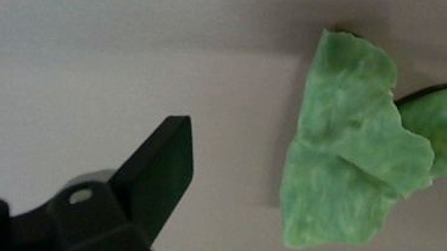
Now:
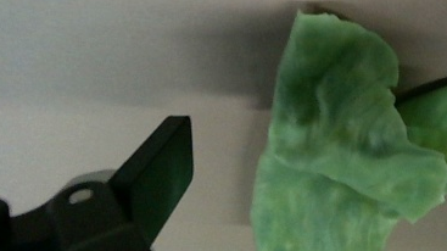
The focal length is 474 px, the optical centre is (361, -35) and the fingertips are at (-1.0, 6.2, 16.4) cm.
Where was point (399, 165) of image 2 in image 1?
[396, 149]
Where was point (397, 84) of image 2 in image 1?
[396, 85]
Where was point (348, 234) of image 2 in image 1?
[356, 207]
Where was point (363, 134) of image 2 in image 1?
[369, 123]
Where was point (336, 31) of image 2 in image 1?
[352, 45]
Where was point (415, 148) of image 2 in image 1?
[408, 134]
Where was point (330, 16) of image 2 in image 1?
[347, 34]
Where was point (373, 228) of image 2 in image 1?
[376, 204]
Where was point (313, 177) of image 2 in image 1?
[330, 160]
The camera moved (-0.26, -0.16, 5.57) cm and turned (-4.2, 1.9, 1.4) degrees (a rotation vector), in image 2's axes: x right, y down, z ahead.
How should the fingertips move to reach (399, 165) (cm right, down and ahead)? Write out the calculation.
In image 1: (396, 149)
Lens distortion: small
Corrected for the turn = (396, 149) rotated by (4.2, -1.9, -1.4) degrees = (383, 109)
Parallax in y = 109 - 165 = -56 px
Pixels from centre = 109 - (-35) = 144 px
Depth = (focal length · move down - pixels from centre · move ahead) / parallax = (474 · (-0.16) - 144 · 5.57) / (-56) = (-75.84 - 802.08) / (-56) = -877.92 / (-56) = 15.7 cm
Right of the camera = (x - centre x) · depth / focal length = (399 - 361) · 15.7 / 474 = 1.3 cm
Down from the camera = (y - centre y) · depth / focal length = (165 - (-35)) · 15.7 / 474 = 6.6 cm
Offset = (right, down, depth) - fingertips = (1.3, 6.6, 15.7) - (-1.0, 6.2, 16.4) = (2.3, 0.4, -0.7) cm
Would the fingertips close on that exact spot? maybe
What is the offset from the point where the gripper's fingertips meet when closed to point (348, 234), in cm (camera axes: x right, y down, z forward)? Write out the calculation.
In image 1: (356, 207)
Lens distortion: small
Corrected for the turn = (356, 207) rotated by (4.2, -1.9, -1.4) degrees = (346, 165)
Parallax in y = 165 - 234 = -69 px
Pixels from centre = 165 - (-35) = 200 px
Depth = (focal length · move down - pixels from centre · move ahead) / parallax = (474 · (-0.16) - 200 · 5.57) / (-69) = (-75.84 - 1114) / (-69) = -1189.84 / (-69) = 17.2 cm
Right of the camera = (x - centre x) · depth / focal length = (348 - 361) · 17.2 / 474 = -0.5 cm
Down from the camera = (y - centre y) · depth / focal length = (234 - (-35)) · 17.2 / 474 = 9.8 cm
Offset = (right, down, depth) - fingertips = (-0.5, 9.8, 17.2) - (-1.0, 6.2, 16.4) = (0.5, 3.6, 0.8) cm
Would the fingertips close on that exact spot? no
